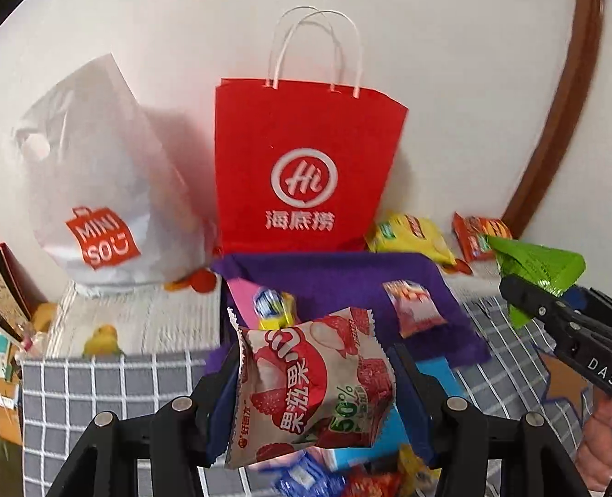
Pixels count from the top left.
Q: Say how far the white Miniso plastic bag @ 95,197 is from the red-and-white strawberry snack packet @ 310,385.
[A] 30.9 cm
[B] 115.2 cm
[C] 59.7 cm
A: A
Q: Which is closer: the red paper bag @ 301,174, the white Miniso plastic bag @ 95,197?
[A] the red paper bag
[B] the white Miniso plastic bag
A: B
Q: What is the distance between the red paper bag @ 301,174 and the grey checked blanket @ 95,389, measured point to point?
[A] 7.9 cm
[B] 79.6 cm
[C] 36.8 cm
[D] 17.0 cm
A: C
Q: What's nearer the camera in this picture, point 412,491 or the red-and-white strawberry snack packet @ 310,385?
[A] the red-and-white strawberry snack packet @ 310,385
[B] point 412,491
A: A
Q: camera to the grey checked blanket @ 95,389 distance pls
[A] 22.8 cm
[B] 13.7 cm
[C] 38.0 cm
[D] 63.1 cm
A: A
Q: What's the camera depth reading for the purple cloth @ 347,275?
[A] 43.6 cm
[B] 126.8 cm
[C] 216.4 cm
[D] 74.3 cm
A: A
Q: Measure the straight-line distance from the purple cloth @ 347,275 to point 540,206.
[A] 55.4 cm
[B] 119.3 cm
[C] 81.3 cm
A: A
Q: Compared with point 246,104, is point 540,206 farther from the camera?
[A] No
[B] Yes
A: B
